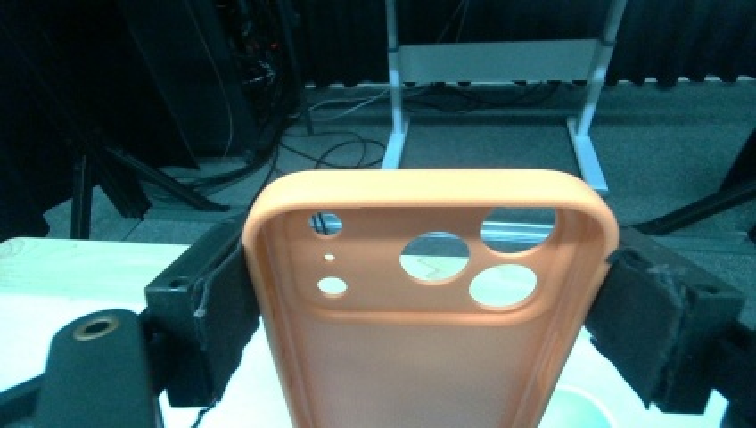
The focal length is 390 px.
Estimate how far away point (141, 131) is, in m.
1.41
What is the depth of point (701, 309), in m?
0.06
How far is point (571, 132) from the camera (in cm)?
159.7
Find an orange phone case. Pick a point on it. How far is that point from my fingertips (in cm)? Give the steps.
Where the fingertips would meet: pixel (407, 235), depth ~ 11.2 cm
Orange phone case: pixel (400, 353), depth ~ 9.9 cm
Ahead = object depth - fingertip depth = 9.9 - 11.2 = -1.3 cm
Right of the fingertips ~ -0.3 cm
Down from the fingertips ~ 2.9 cm
Total distance = sqrt(ahead**2 + right**2 + down**2) = sqrt((-1.3)**2 + (-0.3)**2 + 2.9**2) = 3.2 cm
